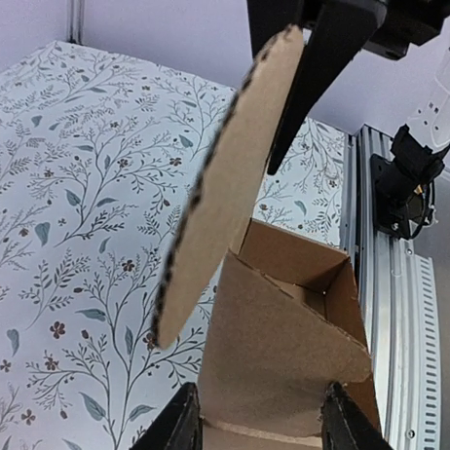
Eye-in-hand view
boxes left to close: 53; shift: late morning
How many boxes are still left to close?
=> There are 53 boxes left to close.
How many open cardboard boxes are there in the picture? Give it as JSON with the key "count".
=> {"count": 1}
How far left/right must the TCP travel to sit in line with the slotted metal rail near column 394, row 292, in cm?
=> right: 18.5
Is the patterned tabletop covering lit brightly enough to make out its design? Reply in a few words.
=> Yes, it's clearly visible
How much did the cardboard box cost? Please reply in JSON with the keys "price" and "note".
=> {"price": null, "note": "The photo can't show what the box cost."}
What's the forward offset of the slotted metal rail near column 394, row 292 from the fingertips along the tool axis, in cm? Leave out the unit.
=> 29.4
